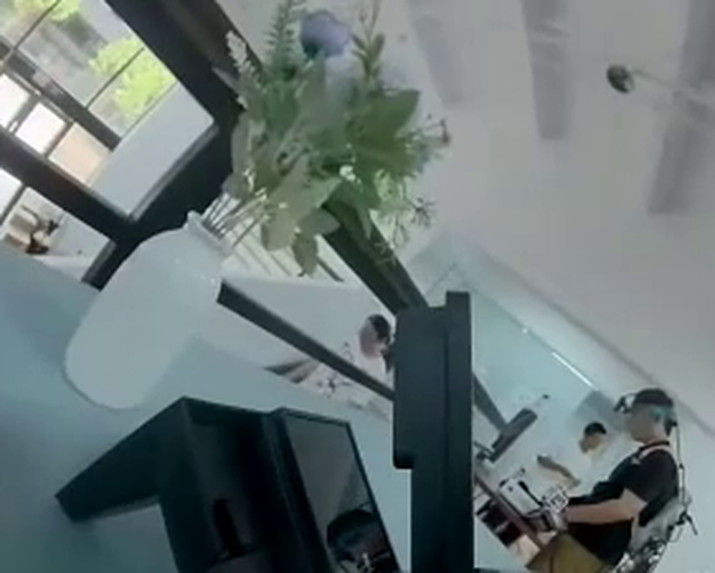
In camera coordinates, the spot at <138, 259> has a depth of 0.2 m.
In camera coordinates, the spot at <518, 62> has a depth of 3.5 m.
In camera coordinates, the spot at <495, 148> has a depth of 4.3 m.
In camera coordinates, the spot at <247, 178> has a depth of 0.3 m.
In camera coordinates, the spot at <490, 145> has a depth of 4.4 m.
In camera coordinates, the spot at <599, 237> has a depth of 3.3 m.
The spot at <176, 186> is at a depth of 0.5 m.
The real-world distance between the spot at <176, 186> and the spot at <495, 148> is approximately 4.6 m.
